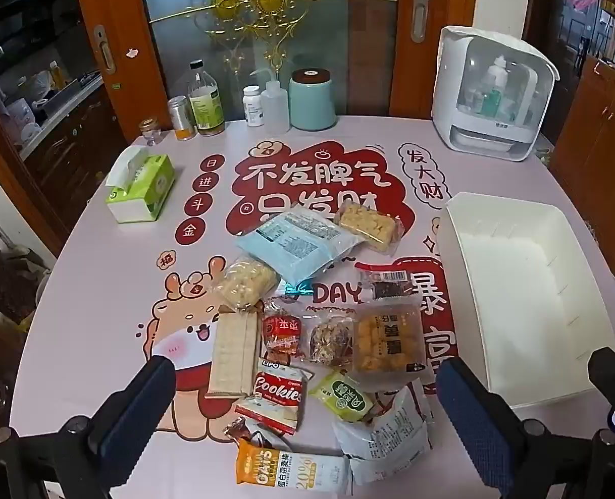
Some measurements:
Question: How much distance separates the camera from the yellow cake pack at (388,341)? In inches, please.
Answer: 13.1

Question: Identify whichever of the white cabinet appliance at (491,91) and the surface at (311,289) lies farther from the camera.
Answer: white cabinet appliance at (491,91)

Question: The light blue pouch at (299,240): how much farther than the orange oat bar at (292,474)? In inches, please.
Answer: 6.8

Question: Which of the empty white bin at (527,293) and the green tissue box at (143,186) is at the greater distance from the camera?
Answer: green tissue box

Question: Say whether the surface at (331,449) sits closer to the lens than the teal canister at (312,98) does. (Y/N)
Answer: Y

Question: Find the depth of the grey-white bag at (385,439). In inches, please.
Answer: 9.9

